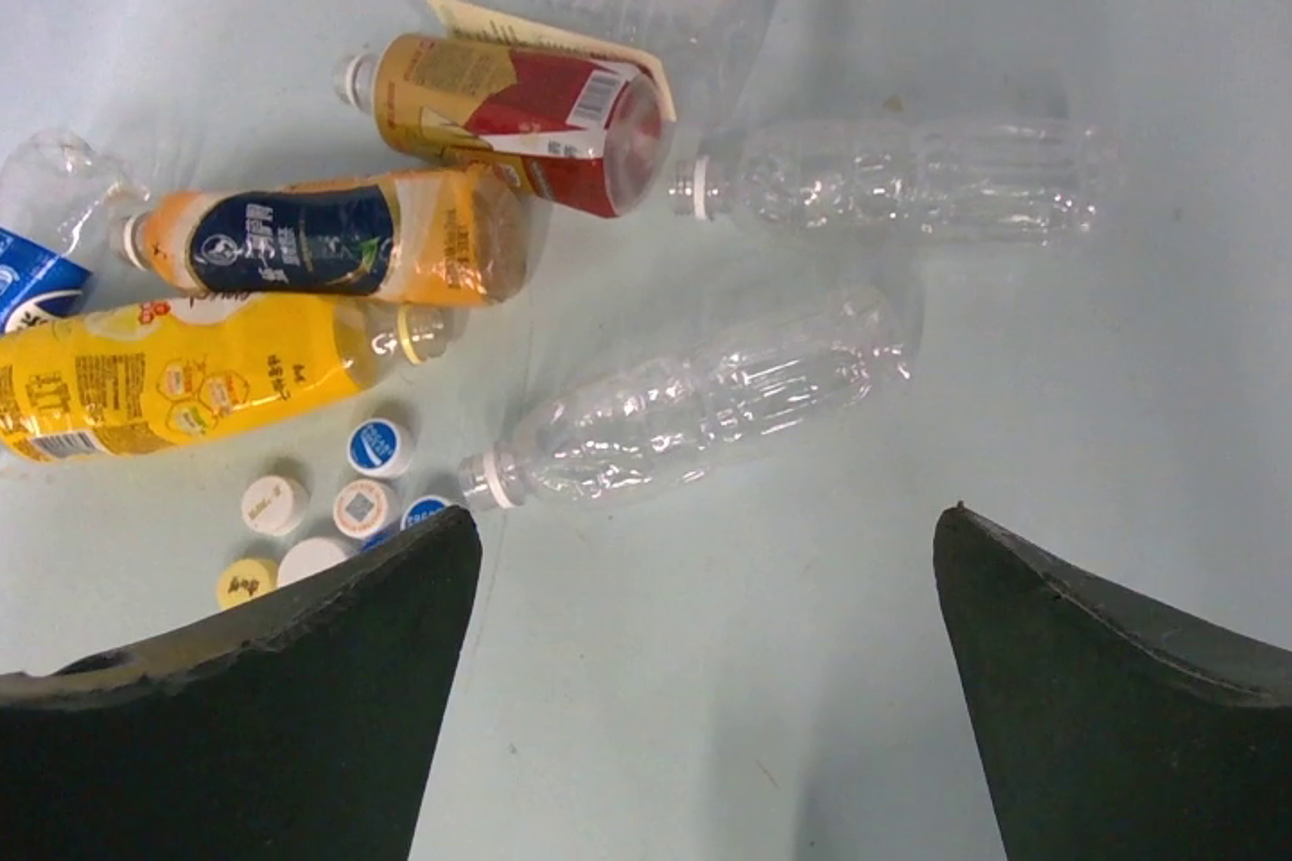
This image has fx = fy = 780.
Were the orange-yellow bottle near (x=411, y=234) and the white cap near (x=273, y=503) placed side by side, the wider one would be the orange-yellow bottle.
The orange-yellow bottle near (x=411, y=234) sits, compared with the dark-blue label near (x=9, y=287), to the right in the photo.
direction to move the dark-blue label near (x=9, y=287) to reach the white cap near (x=273, y=503), left or right: right
Carrying the yellow cap near (x=243, y=573) to the dark-blue label near (x=9, y=287) means a horizontal move to the left in the frame.
For the orange-yellow bottle near (x=411, y=234) versus the yellow cap near (x=243, y=573) in the camera frame, the vertical direction is up.
In image terms, the vertical direction the dark-blue label near (x=9, y=287) must move to reach the white cap near (x=273, y=503) is down.
